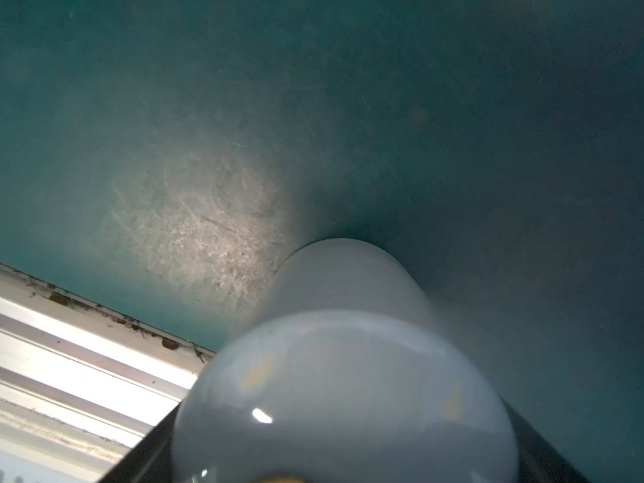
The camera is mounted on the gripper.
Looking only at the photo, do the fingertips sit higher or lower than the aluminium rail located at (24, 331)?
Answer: Lower.
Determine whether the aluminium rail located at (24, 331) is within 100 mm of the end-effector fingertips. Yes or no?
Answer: No.
